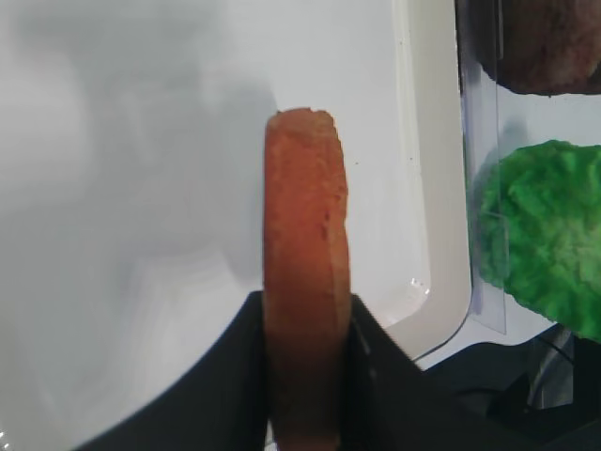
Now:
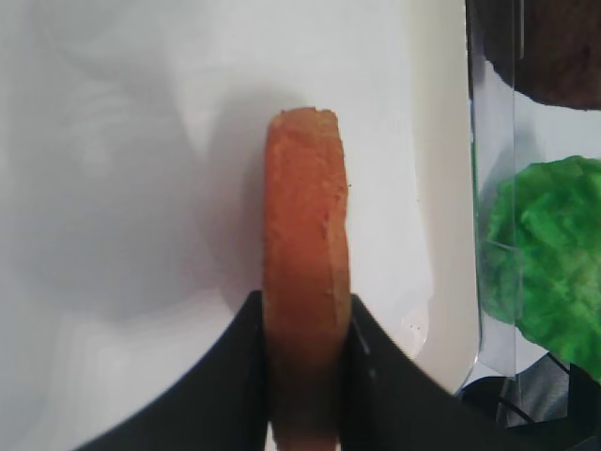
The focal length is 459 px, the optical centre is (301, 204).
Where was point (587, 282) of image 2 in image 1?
[563, 245]
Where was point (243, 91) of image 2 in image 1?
[289, 76]
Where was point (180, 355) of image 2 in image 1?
[234, 273]
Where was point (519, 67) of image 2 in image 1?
[500, 65]
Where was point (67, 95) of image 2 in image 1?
[172, 71]
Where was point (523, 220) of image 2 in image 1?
[510, 193]
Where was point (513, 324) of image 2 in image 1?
[502, 287]
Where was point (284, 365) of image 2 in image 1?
moved
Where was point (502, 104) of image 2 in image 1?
[492, 98]
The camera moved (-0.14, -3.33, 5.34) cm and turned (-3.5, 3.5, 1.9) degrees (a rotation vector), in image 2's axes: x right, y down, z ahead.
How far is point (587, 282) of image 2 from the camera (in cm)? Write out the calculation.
Same point in image 1: (563, 245)
Lens distortion: small
Without the rotation = (563, 245) rotated by (3.5, -3.5, -1.9) degrees = (527, 208)
Disparity in y = 208 - 282 = -74 px
Pixels from centre = 208 - 204 = 4 px
Depth = (focal length * move down - pixels from centre * move ahead) / disparity = (459 * (-3.33) - 4 * 5.34) / (-74) = (-1528.47 - 21.36) / (-74) = -1549.83 / (-74) = 20.9 cm
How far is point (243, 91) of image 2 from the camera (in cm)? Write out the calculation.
Same point in image 1: (289, 76)
Lens distortion: small
Without the rotation = (289, 76) rotated by (3.5, -3.5, -1.9) degrees = (256, 46)
Disparity in y = 46 - 91 = -45 px
Pixels from centre = 46 - 204 = -158 px
Depth = (focal length * move down - pixels from centre * move ahead) / disparity = (459 * (-3.33) - (-158) * 5.34) / (-45) = (-1528.47 - (-843.72)) / (-45) = -684.75 / (-45) = 15.2 cm
